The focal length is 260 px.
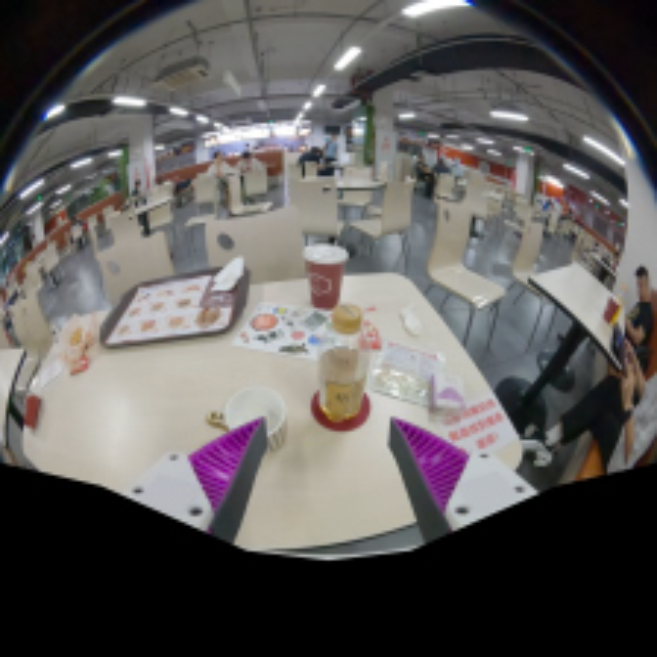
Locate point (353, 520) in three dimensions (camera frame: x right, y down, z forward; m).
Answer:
(0.028, 0.232, 0.241)

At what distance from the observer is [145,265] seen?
0.75 meters

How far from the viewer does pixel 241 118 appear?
5.07m

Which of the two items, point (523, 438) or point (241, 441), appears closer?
point (241, 441)

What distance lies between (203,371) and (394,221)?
1.79 metres

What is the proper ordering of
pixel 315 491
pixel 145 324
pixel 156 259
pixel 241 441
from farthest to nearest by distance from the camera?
1. pixel 156 259
2. pixel 145 324
3. pixel 315 491
4. pixel 241 441

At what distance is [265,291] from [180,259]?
2807 millimetres

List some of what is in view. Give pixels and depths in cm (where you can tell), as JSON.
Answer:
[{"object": "white bowl", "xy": [253, 409], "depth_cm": 33.8}, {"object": "pale table", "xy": [177, 397], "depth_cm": 36.9}, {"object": "red paper cup", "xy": [327, 274], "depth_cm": 50.3}, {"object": "red coaster", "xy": [341, 423], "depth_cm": 35.2}, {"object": "person", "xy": [632, 329]}, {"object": "clear container", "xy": [403, 373]}]

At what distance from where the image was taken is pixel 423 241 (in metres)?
3.15

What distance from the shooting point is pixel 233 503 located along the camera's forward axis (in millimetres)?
73

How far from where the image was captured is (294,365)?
0.44m

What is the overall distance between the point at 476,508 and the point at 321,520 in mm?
260

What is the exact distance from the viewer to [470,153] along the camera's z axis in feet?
18.44

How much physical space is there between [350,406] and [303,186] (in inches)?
62.76

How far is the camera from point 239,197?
97.48 inches

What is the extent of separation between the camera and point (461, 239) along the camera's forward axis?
137.1cm

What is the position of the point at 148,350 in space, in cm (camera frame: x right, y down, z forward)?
(-39.4, 5.1, 45.0)

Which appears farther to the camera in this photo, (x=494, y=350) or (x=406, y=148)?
(x=406, y=148)
